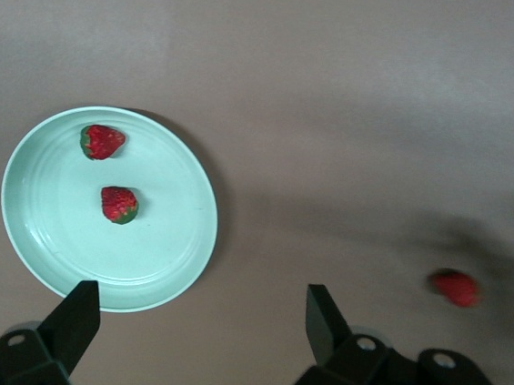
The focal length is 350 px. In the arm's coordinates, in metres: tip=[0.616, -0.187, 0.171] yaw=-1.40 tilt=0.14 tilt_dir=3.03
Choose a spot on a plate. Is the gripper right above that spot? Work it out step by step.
Plate: at (41, 248)
Going straight down, the gripper lands at: (222, 194)
Offset right in the image ≈ -0.178 m
Offset up in the image ≈ -0.051 m
Image right, in the arm's axes = (cos(yaw), sin(yaw)) = (cos(-1.40), sin(-1.40)) = (0.170, -0.985)
Image up, in the arm's axes = (-sin(yaw), cos(yaw)) = (0.985, 0.170)
Move = offset right × image right + offset up × image up = -0.178 × (0.170, -0.985) + (-0.051) × (0.985, 0.170) = (-0.080, 0.167) m
New position = tip + move = (0.616, -0.187) + (-0.080, 0.167) = (0.536, -0.020) m
Distance to move = √((-0.080)² + 0.167²) = 0.185 m
Lined up (within 0.02 m)? 0.185 ≥ 0.02, so no
